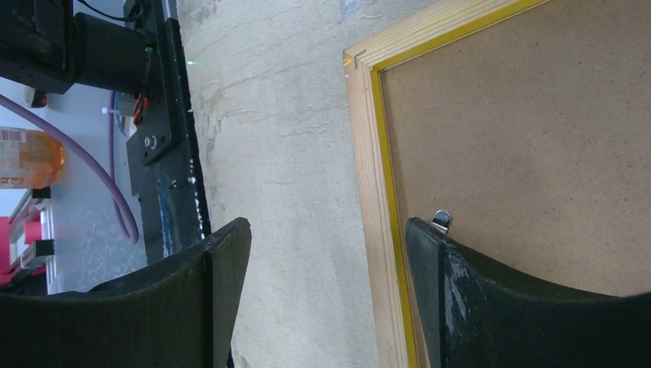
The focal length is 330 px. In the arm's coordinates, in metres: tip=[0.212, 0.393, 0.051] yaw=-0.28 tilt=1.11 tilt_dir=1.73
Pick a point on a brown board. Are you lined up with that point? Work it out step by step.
Brown board: at (518, 106)
Spot straight below the gripper: (371, 221)
Gap right in the picture: about 0.071 m
Gap up in the picture: about 0.045 m
Picture right, in the arm's axes = (cos(yaw), sin(yaw)) = (cos(-0.28), sin(-0.28)) = (0.961, -0.276)
Picture up, in the arm's axes = (-sin(yaw), cos(yaw)) = (0.276, 0.961)
Move = gap right * picture right + gap up * picture up = 0.071 * (0.961, -0.276) + 0.045 * (0.276, 0.961) = (0.081, 0.024) m
Target = tip + move = (0.212, 0.393) + (0.081, 0.024) = (0.293, 0.417) m
Length of the move = sqrt(0.081^2 + 0.024^2) = 0.084 m
Lined up (within 0.02 m)? 0.084 >= 0.02, so no
